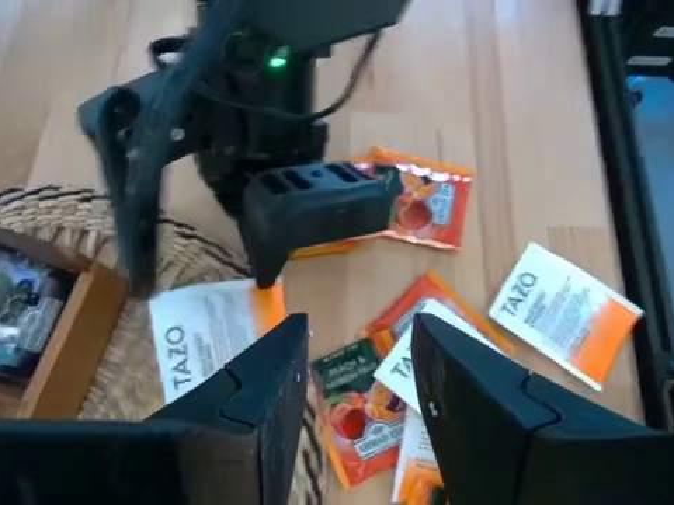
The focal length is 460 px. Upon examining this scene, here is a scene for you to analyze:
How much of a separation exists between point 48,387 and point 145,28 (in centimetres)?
29.2

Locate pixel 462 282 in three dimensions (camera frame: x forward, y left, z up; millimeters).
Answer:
(311, -84, -20)

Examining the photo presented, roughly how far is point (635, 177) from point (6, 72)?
491mm

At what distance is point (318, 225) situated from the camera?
177 mm

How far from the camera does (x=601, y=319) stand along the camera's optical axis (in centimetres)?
30.1

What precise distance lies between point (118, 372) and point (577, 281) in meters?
0.304

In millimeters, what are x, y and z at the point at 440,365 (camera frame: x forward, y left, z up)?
(92, -21, -23)

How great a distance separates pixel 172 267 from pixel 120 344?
59mm

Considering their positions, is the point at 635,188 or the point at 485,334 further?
the point at 635,188

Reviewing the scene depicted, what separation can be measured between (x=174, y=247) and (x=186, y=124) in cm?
12.6

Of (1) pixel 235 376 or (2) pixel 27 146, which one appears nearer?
(1) pixel 235 376

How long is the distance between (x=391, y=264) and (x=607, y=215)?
161 mm

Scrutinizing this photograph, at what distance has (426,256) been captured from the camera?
0.316 m

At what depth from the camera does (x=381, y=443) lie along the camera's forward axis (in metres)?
0.271

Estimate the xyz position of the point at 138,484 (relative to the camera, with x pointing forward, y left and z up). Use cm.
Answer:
(3.5, 1.6, -1.8)

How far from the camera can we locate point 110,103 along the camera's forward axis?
0.184 m

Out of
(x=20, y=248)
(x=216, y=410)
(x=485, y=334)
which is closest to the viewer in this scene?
(x=216, y=410)

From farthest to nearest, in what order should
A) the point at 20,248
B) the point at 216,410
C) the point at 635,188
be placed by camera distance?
the point at 635,188 → the point at 20,248 → the point at 216,410

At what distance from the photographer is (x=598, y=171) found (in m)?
0.344

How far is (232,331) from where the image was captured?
11.00 inches

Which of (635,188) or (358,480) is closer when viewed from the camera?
(358,480)

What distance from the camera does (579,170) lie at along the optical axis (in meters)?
0.343

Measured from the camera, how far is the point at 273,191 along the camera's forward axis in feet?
0.590
